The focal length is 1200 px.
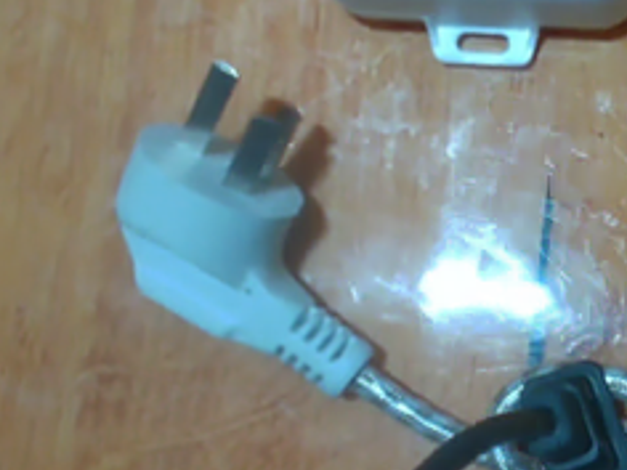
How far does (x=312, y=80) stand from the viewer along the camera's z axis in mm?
289

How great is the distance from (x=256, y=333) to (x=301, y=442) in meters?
0.032

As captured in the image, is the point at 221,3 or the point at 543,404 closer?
the point at 543,404

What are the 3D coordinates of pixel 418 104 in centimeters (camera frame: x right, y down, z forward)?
(2.4, -3.0, 28.2)

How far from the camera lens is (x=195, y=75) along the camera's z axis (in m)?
0.295

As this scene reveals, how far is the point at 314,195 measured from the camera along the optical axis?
28.6 centimetres

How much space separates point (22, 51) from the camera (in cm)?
30.6

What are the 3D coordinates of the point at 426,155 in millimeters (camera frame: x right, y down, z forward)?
(26, -19, 281)

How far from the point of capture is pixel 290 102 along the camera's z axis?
290 mm

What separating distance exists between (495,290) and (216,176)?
67 millimetres

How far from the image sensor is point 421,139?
0.923 ft

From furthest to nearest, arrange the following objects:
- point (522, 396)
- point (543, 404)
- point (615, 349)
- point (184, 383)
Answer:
point (184, 383), point (615, 349), point (522, 396), point (543, 404)

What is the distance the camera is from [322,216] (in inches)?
11.23

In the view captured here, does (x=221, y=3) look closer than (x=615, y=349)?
No

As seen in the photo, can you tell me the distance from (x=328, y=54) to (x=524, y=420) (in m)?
0.108

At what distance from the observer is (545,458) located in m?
0.228

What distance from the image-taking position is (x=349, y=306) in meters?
0.282

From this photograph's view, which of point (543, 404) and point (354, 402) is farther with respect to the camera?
point (354, 402)

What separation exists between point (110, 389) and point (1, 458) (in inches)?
1.19

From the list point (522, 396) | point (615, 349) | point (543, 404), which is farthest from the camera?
point (615, 349)

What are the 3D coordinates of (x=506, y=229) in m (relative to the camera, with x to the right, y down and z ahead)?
(0.044, -0.001, 0.274)

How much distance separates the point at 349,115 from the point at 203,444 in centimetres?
8.4
